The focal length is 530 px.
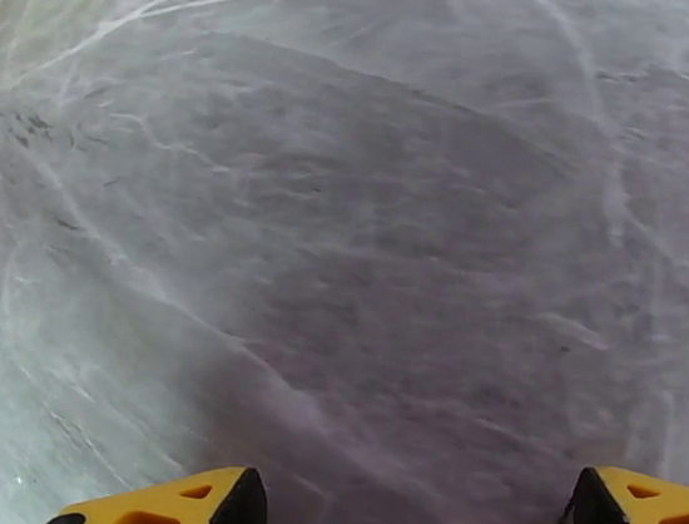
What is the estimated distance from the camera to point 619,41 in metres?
0.101

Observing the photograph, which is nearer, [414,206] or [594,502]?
[594,502]

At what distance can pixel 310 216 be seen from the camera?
0.347 feet

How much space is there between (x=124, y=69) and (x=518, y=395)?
0.116 m

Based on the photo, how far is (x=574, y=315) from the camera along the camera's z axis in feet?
0.319

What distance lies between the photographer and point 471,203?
0.102 meters

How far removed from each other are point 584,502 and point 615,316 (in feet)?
0.124

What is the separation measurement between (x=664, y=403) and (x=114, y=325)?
0.120m

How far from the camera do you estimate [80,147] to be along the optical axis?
11.5 cm

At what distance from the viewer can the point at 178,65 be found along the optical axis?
0.372ft

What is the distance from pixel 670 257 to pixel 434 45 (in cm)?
6.8

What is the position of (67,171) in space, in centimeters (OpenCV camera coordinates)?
(-6.9, -2.1, 11.5)

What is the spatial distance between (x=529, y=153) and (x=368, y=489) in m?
0.075

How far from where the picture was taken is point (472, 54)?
105mm

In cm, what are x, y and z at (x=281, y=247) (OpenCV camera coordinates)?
(-1.3, -0.3, 10.6)

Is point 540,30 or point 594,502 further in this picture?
point 540,30

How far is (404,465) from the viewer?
0.323 ft

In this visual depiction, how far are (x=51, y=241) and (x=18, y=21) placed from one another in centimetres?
7.4

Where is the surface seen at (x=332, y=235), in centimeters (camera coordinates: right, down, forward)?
(-0.2, -0.5, 10.5)

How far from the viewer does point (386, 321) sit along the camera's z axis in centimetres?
10.2
